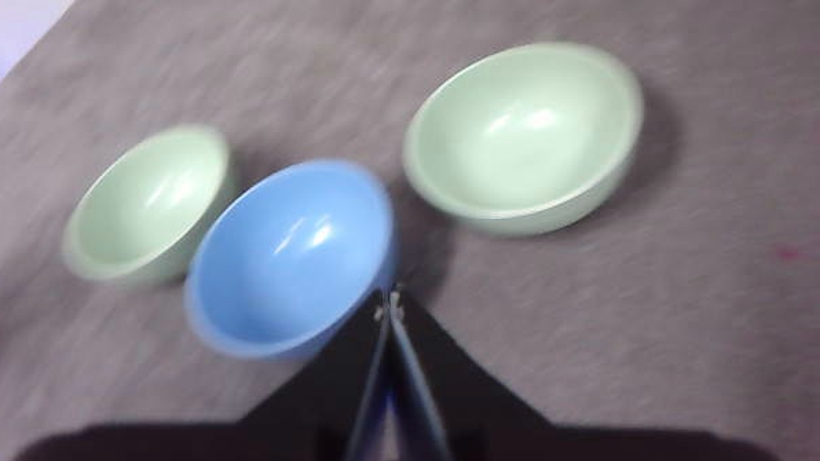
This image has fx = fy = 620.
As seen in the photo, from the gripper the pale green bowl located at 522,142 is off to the right.
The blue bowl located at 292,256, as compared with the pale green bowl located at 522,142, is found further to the left in the image.
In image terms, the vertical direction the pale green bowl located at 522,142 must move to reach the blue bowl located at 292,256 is down.
